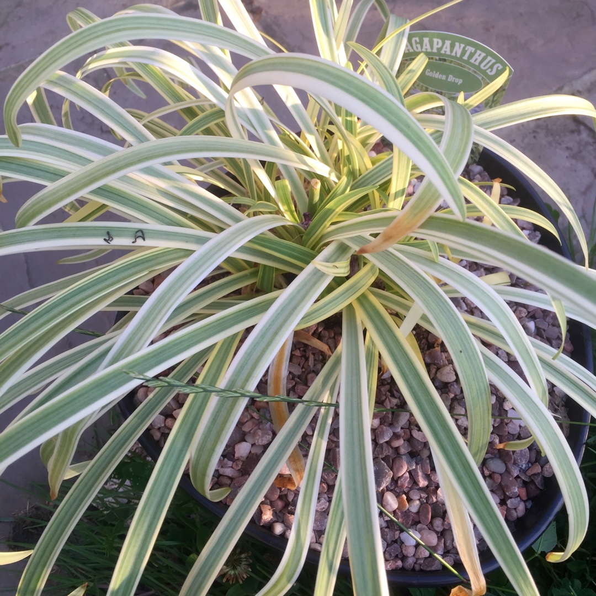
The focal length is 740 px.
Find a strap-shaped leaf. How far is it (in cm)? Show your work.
Location: (145, 159)
Edge pixels: (19, 209), (319, 162)
Span in pixels = √((319 - 19)² + (209 - 162)²) = 304 px
Actual span ≈ 17.6 cm
Distance from the camera = focal length · actual span / span in pixels = 740 · 17.6 / 304 = 42.8 cm
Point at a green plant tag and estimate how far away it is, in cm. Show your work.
Location: (456, 65)
Edge pixels: (406, 46), (506, 84)
Span in pixels = √((506 - 406)² + (84 - 46)²) = 107 px
Actual span ≈ 8.2 cm
Distance from the camera = focal length · actual span / span in pixels = 740 · 8.2 / 107 = 56.7 cm
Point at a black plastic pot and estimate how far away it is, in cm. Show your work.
Location: (538, 506)
Edge pixels: (309, 560), (567, 256)
Span in pixels = √((567 - 309)² + (560 - 256)²) = 399 px
Actual span ≈ 29.1 cm
Distance from the camera = focal length · actual span / span in pixels = 740 · 29.1 / 399 = 54.0 cm
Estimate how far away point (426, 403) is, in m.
0.432
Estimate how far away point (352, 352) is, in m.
0.474
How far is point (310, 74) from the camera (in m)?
0.365
